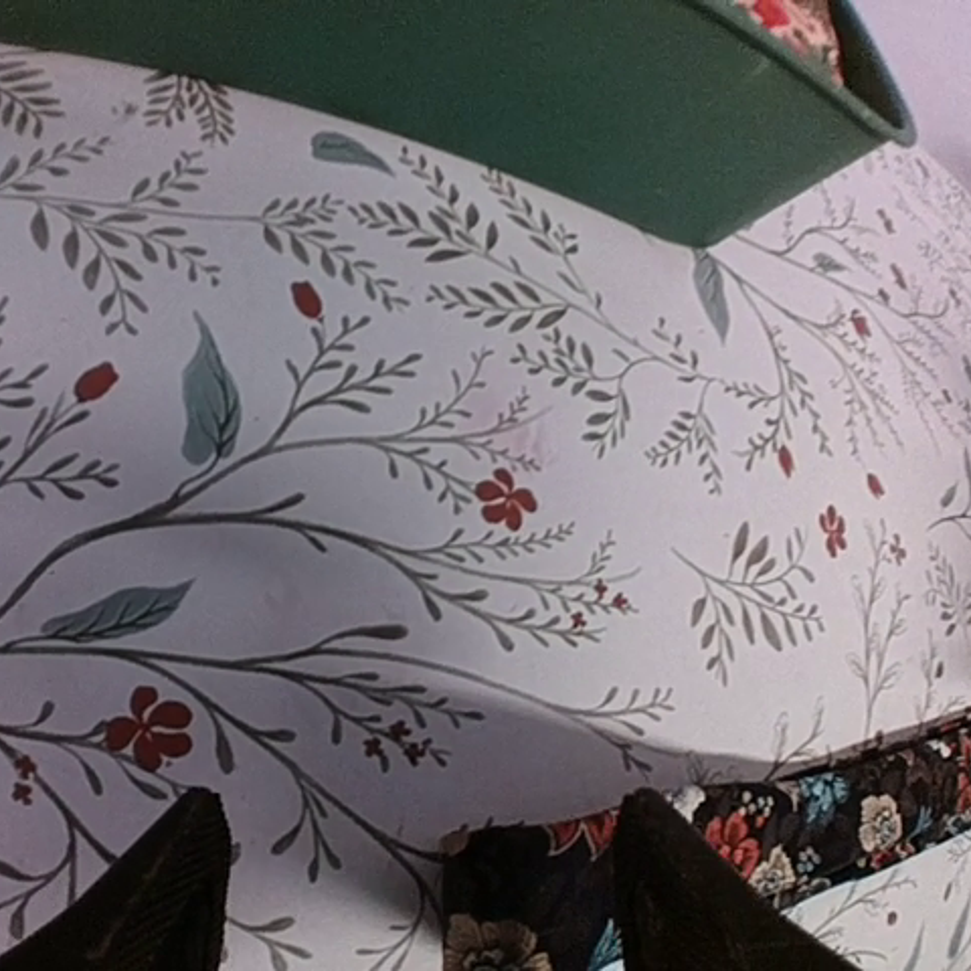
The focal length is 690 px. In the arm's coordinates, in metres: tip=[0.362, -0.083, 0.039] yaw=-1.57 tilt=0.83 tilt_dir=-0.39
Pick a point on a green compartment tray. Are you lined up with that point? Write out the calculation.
Green compartment tray: pixel (662, 112)
Where the gripper would land, going straight down: (353, 790)
Error right in the picture ≈ 0.057 m
Error up in the picture ≈ 0.150 m
Picture right, in the arm's axes = (cos(yaw), sin(yaw)) = (cos(-1.57), sin(-1.57)) = (0.001, -1.000)
Picture up, in the arm's axes = (-sin(yaw), cos(yaw)) = (1.000, 0.001)
Move = error right · picture right + error up · picture up = 0.057 · (0.001, -1.000) + 0.150 · (1.000, 0.001) = (0.150, -0.057) m
Target = tip + move = (0.362, -0.083) + (0.150, -0.057) = (0.512, -0.140) m
Length of the move = √(0.150² + (-0.057)²) = 0.160 m
Lined up (within 0.02 m)? 0.160 ≥ 0.02, so no
